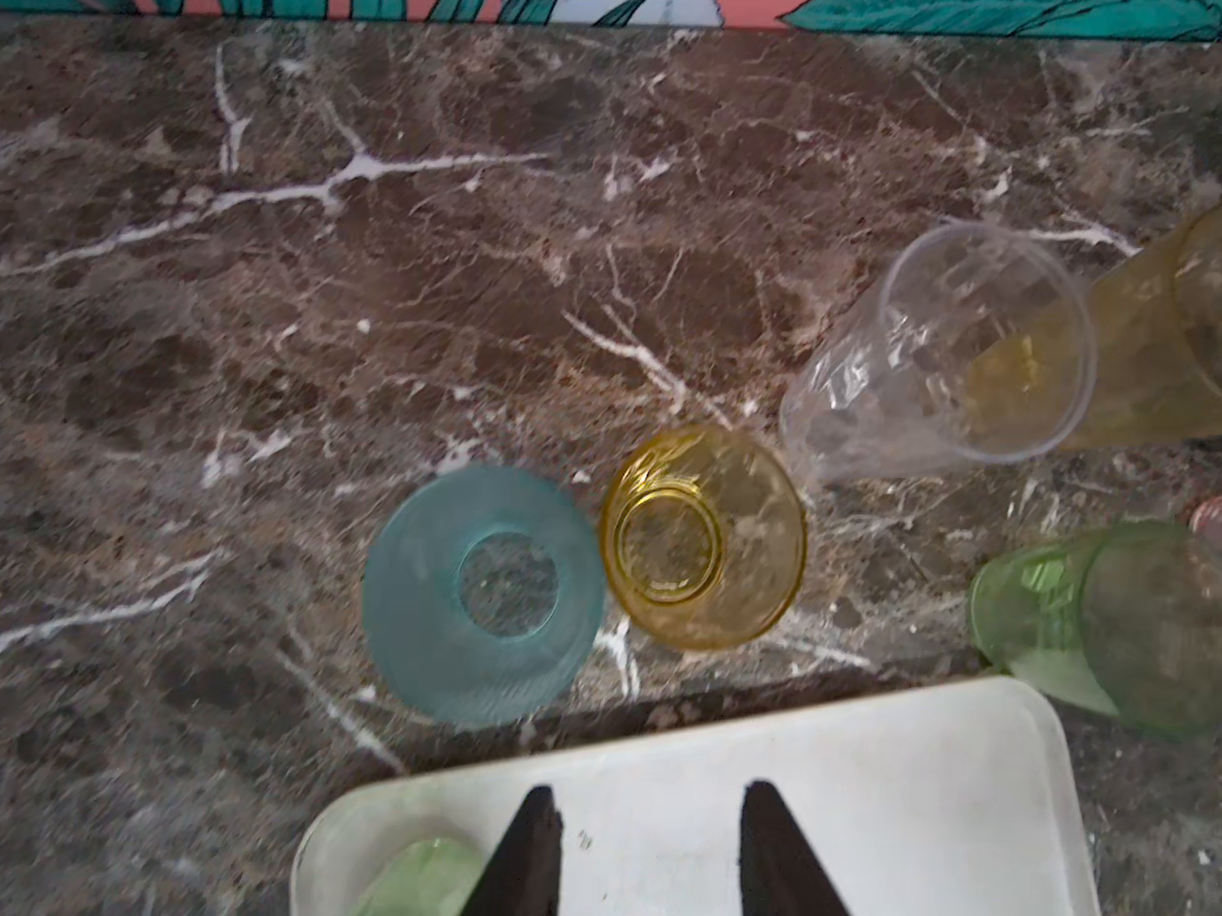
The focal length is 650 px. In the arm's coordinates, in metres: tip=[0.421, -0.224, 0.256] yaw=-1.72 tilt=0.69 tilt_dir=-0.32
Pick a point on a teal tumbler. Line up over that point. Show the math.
Teal tumbler: at (482, 567)
Where the gripper would land: (573, 667)
Gap right in the image ≈ -0.036 m
Gap up in the image ≈ 0.041 m
Image right, in the arm's axes = (cos(yaw), sin(yaw)) = (cos(-1.72), sin(-1.72)) = (-0.149, -0.989)
Image up, in the arm's axes = (-sin(yaw), cos(yaw)) = (0.989, -0.149)
Move = gap right × image right + gap up × image up = -0.036 × (-0.149, -0.989) + 0.041 × (0.989, -0.149) = (0.046, 0.029) m
Goal = tip + move = (0.421, -0.224) + (0.046, 0.029) = (0.467, -0.195) m
Distance to move = √(0.046² + 0.029²) = 0.054 m
Lined up to begin with (within 0.02 m)? 0.054 ≥ 0.02, so no
